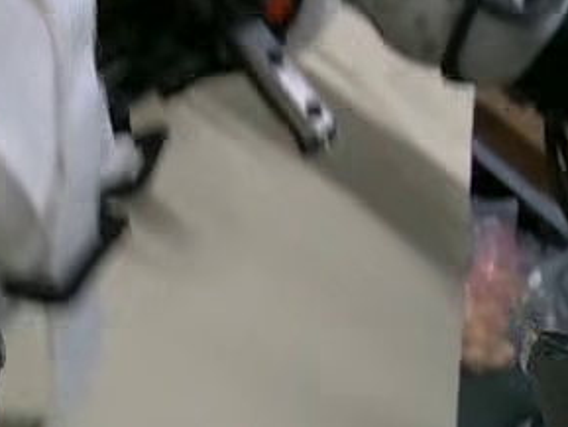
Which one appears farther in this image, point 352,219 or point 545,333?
point 352,219

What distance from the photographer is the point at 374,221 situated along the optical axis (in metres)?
0.334

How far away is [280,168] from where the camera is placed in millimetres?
314

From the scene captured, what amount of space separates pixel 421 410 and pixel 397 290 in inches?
2.10

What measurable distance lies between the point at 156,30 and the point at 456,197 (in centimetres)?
20.2

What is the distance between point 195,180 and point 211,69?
0.043 m

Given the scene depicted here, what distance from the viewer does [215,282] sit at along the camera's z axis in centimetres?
25.4

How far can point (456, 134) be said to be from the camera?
1.411 ft

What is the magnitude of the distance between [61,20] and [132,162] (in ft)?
0.194

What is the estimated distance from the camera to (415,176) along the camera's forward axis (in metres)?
0.378

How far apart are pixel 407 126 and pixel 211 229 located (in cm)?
16.5

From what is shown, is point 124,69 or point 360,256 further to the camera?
point 360,256

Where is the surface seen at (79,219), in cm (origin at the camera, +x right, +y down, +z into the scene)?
(-3.9, 0.1, 14.5)

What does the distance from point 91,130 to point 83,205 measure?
15 millimetres

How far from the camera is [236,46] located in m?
0.239

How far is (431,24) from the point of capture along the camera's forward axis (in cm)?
31.6

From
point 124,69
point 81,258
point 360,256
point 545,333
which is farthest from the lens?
point 360,256

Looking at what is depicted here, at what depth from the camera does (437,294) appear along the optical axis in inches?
13.02

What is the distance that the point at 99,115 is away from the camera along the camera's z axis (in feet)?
0.500

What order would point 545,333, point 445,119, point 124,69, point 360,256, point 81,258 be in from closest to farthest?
point 545,333 < point 81,258 < point 124,69 < point 360,256 < point 445,119

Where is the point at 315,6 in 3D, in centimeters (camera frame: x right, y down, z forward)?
(0.9, -6.6, 25.9)

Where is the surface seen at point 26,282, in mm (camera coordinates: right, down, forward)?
(-48, 13, 140)
